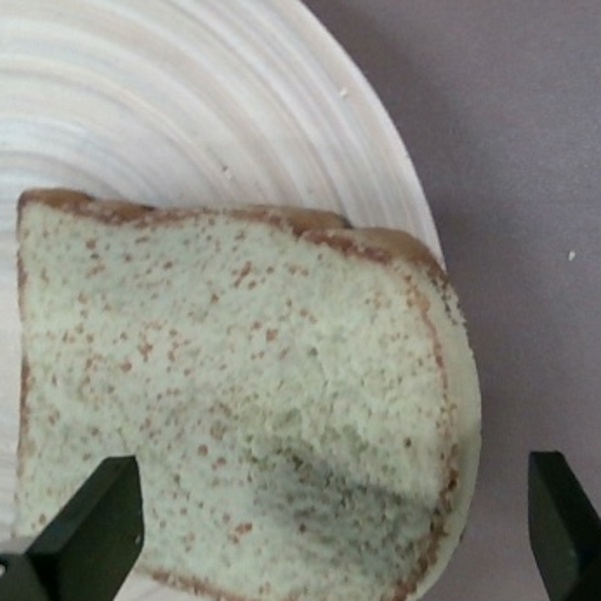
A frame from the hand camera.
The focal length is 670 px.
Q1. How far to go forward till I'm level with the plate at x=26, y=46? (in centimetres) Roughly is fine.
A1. 6cm

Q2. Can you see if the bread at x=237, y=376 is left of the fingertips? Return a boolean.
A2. true

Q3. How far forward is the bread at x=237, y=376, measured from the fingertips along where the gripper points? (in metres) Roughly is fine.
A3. 0.02m

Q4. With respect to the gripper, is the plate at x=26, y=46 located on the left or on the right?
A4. left

